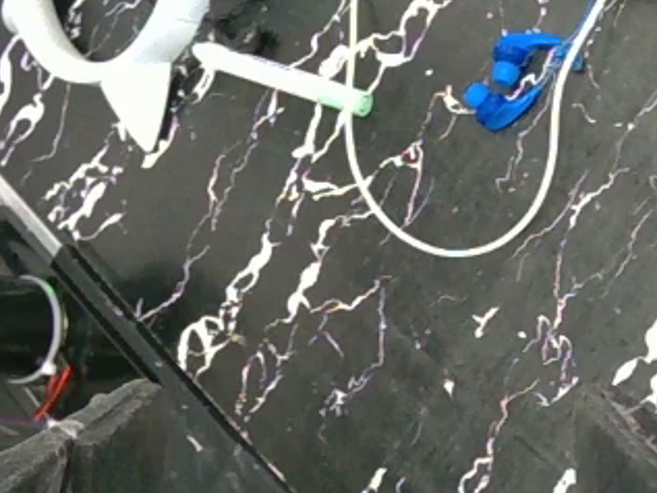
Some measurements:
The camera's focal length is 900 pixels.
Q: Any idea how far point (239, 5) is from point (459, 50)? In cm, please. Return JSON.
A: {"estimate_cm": 14.7}
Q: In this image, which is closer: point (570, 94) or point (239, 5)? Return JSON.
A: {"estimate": "point (570, 94)"}
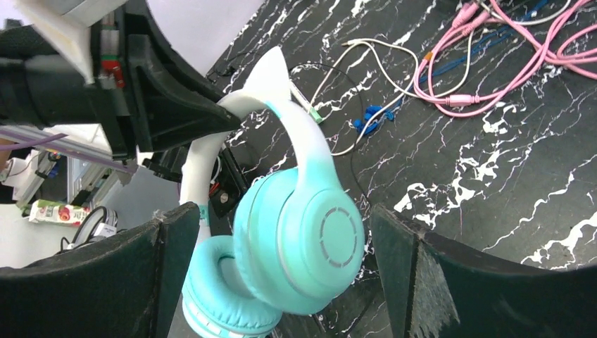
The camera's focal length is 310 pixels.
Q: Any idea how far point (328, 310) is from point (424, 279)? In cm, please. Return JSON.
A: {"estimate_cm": 34.3}
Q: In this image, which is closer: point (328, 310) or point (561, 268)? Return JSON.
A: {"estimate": "point (561, 268)"}
